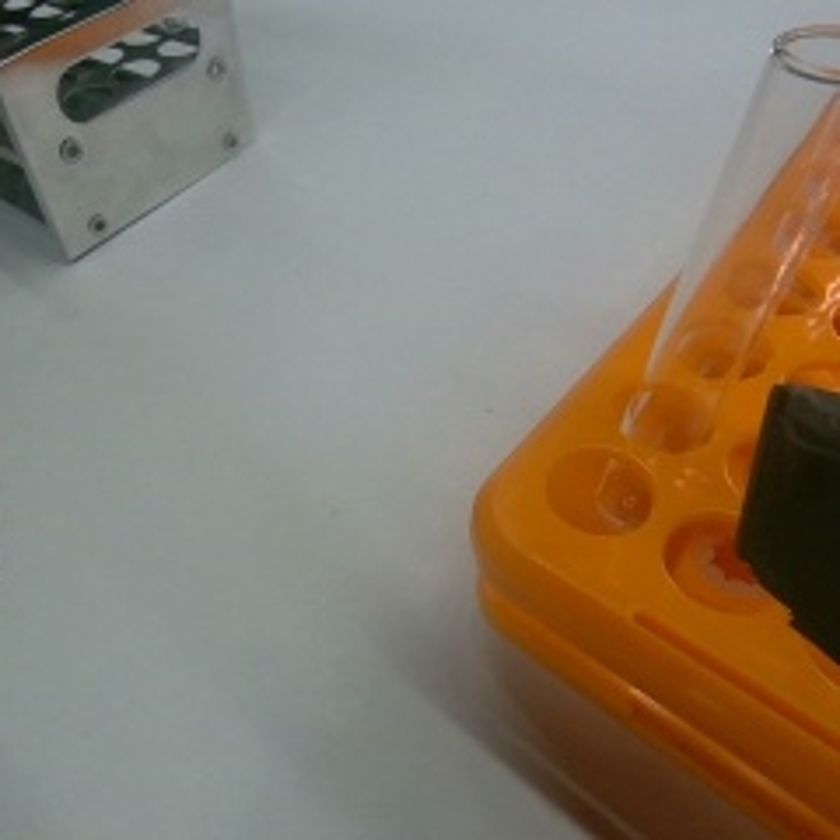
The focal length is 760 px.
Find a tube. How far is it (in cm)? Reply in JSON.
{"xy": [834, 68], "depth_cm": 9.3}
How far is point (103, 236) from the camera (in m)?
0.29
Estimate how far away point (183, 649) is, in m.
0.18
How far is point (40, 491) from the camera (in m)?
0.22
